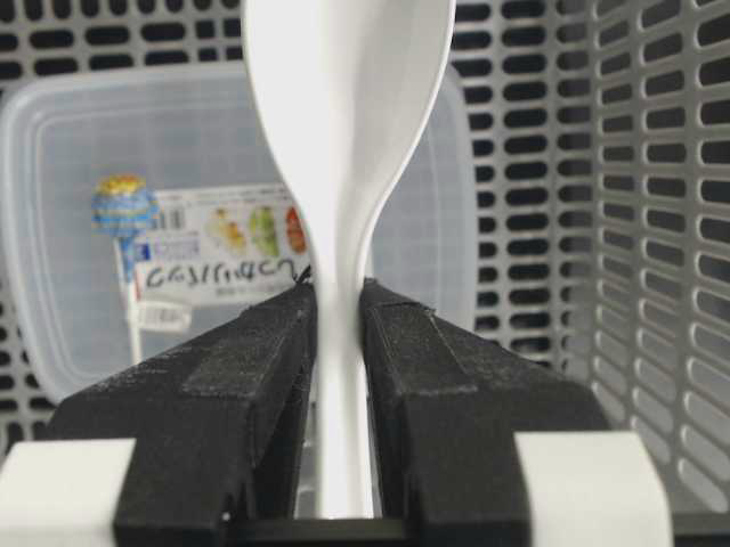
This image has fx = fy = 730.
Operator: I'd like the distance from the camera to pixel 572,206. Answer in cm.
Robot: 41.2 cm.
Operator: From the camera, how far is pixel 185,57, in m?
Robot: 0.395 m.
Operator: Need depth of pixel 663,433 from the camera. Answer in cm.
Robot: 36.3 cm.
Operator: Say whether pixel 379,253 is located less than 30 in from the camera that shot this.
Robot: Yes.
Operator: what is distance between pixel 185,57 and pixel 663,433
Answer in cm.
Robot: 31.8 cm.
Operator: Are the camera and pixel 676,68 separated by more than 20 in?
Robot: No.
